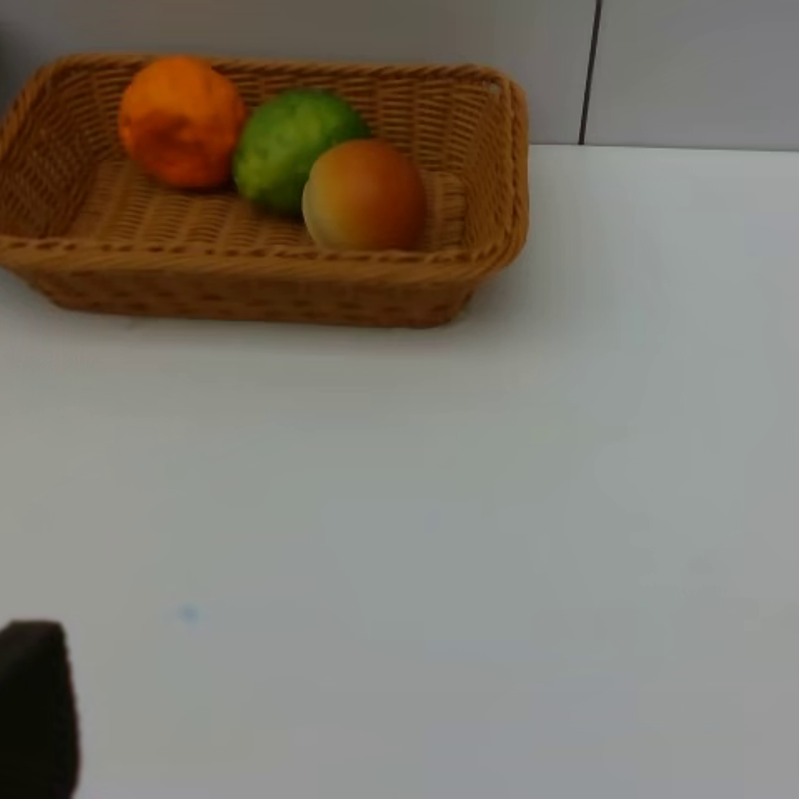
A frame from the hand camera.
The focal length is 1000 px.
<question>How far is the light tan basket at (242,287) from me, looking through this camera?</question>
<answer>around 52.3 cm</answer>
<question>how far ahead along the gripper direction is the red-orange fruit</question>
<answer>around 43.2 cm</answer>
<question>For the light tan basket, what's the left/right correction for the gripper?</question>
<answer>9.7 cm left</answer>
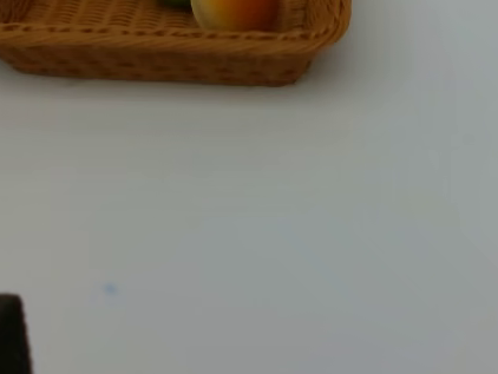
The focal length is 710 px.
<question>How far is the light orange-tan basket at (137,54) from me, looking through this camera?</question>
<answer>around 51.9 cm</answer>
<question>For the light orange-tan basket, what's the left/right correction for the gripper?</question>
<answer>10.4 cm left</answer>
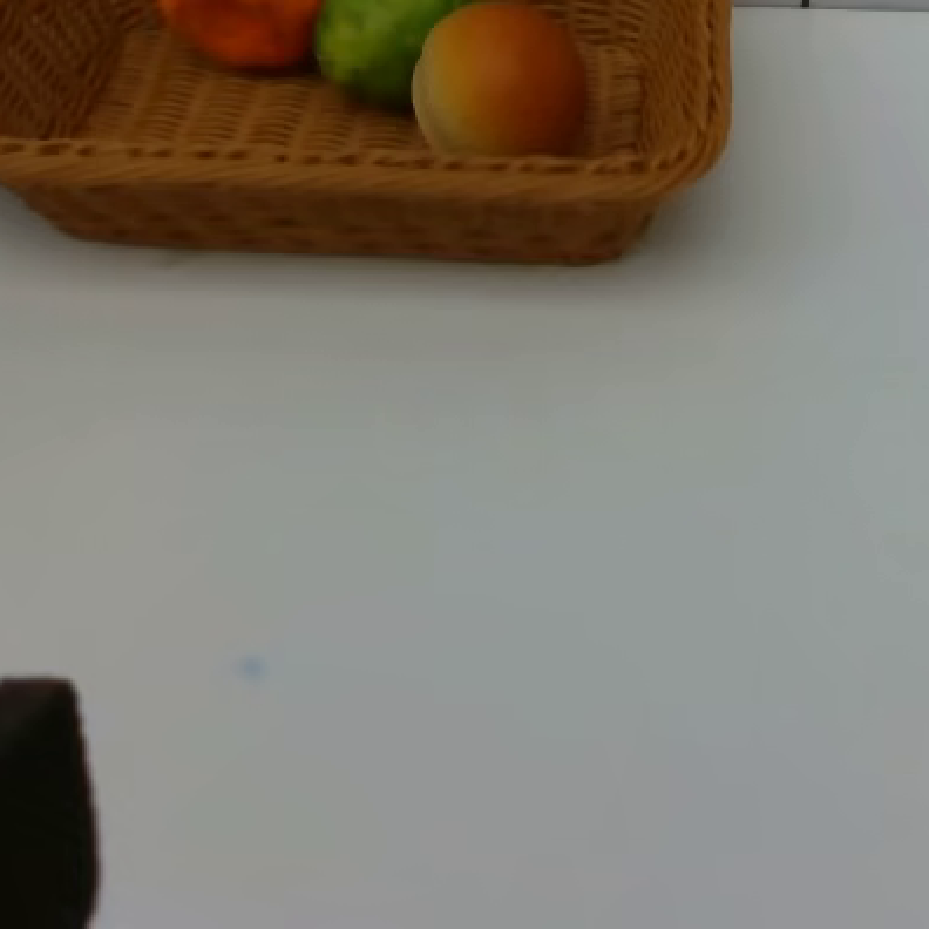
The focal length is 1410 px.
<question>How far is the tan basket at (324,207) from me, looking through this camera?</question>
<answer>around 52.3 cm</answer>
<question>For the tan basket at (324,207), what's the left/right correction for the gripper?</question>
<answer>9.8 cm left</answer>
